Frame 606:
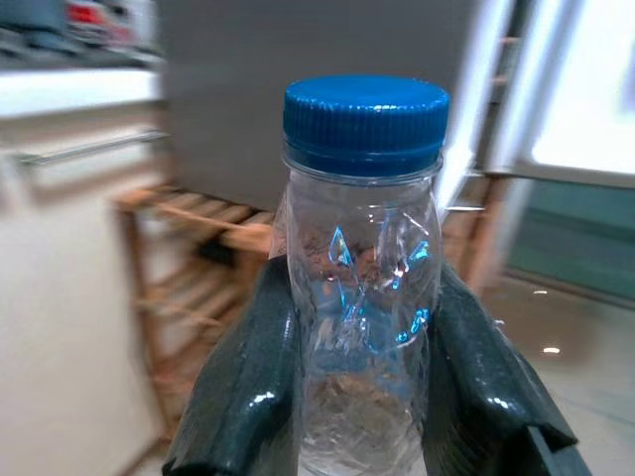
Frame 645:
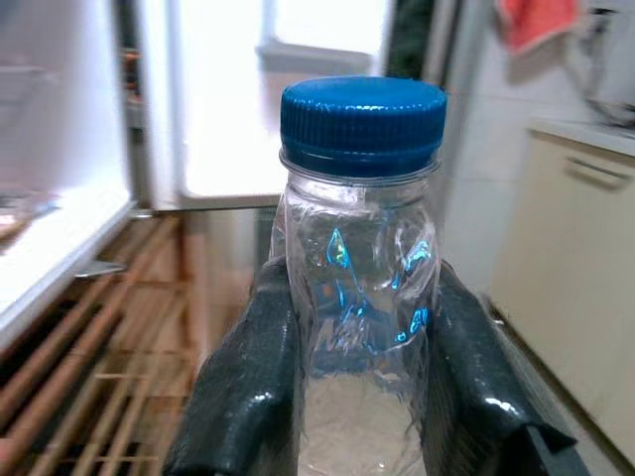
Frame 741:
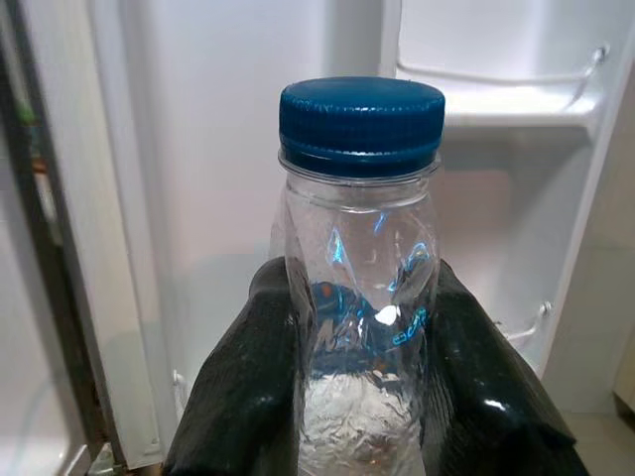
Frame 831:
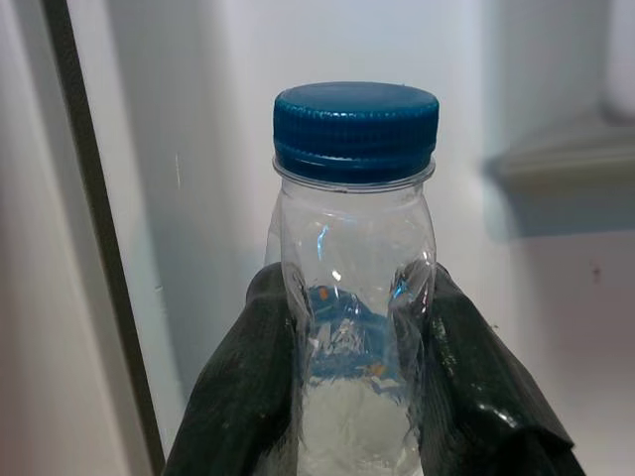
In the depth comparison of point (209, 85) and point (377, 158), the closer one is point (377, 158).
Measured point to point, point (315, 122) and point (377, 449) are 65 millimeters apart.
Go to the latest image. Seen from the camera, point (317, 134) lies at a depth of 63 millimeters.
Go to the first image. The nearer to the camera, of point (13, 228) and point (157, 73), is point (13, 228).
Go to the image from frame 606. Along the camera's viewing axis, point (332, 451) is 89 millimeters out.
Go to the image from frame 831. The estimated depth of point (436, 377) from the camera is 67 millimeters.
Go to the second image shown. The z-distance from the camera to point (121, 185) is 617 millimeters.
